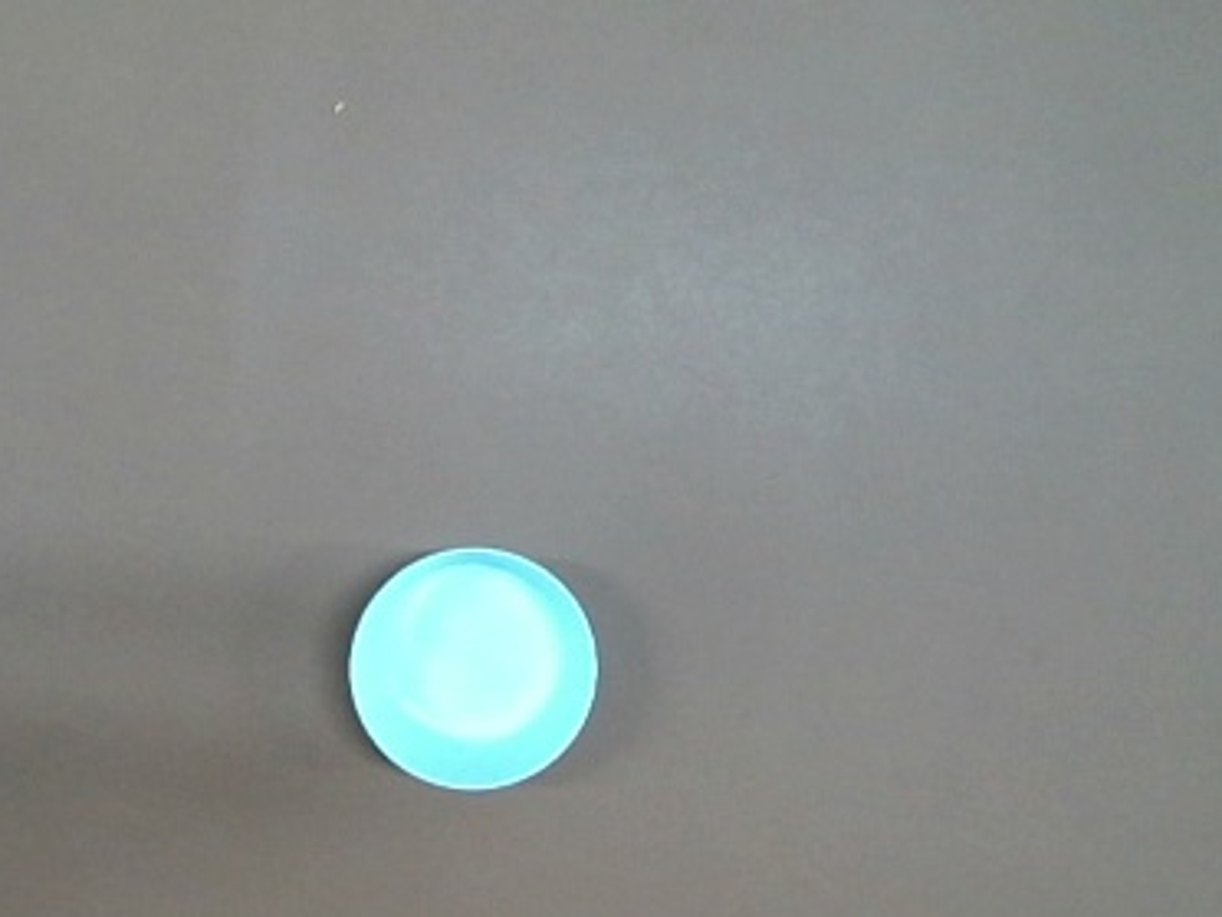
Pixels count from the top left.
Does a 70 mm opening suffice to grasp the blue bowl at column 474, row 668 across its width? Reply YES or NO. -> NO.
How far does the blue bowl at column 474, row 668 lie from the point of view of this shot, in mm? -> About 651 mm.
